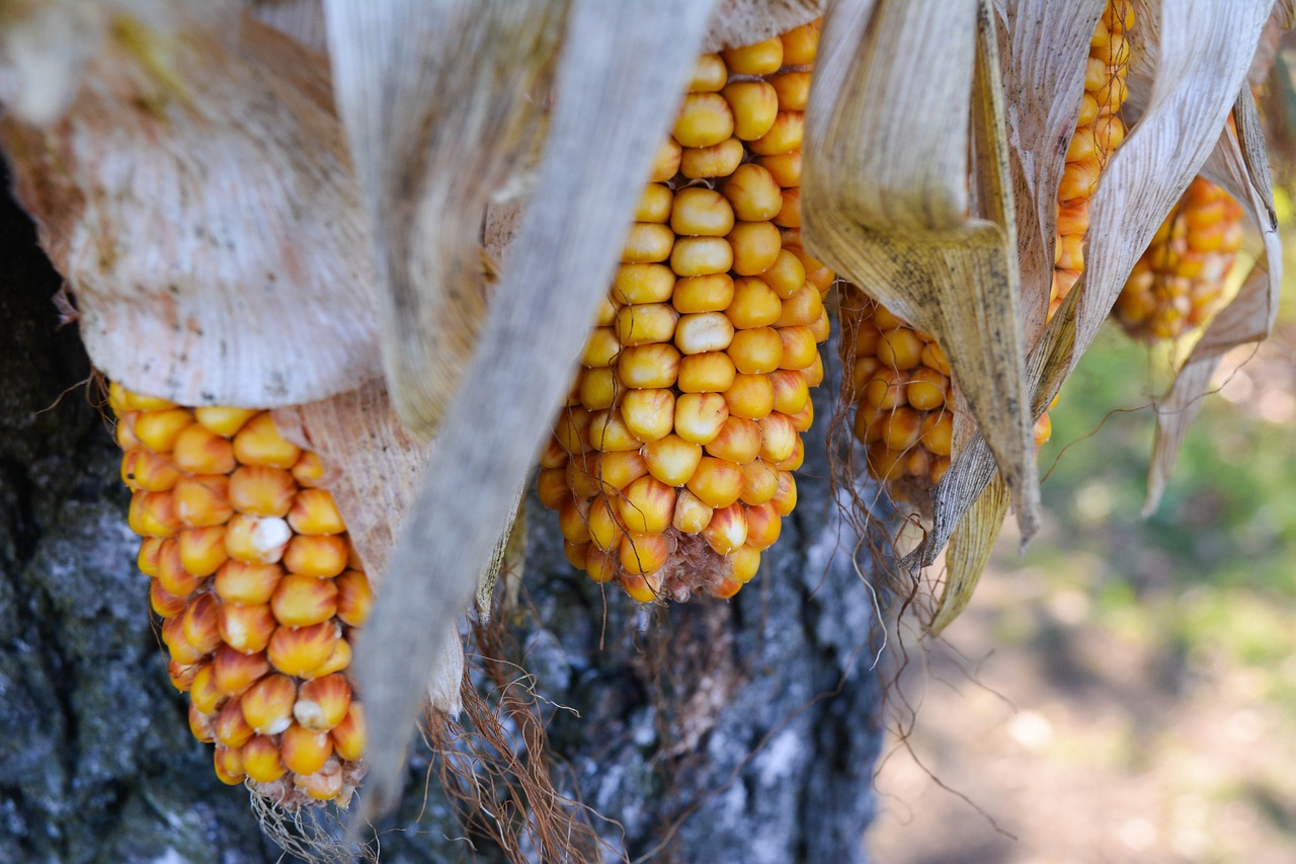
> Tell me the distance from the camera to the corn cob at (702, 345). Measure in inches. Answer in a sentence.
The distance between the lens and the corn cob at (702, 345) is 9.5 in.
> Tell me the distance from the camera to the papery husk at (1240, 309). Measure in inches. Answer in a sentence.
The distance between the lens and the papery husk at (1240, 309) is 12.8 in.
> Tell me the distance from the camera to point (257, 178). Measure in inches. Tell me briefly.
The distance between the lens and point (257, 178) is 8.1 in.
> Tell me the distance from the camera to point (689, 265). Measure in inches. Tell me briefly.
The distance between the lens and point (689, 265) is 9.3 in.
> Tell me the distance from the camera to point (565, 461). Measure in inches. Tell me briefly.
The distance between the lens and point (565, 461) is 10.5 in.
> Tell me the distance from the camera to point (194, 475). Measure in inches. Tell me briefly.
The distance between the lens and point (194, 475) is 8.8 in.
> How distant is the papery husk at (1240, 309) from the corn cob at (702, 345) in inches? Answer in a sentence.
The direct distance between the corn cob at (702, 345) and the papery husk at (1240, 309) works out to 6.4 in.
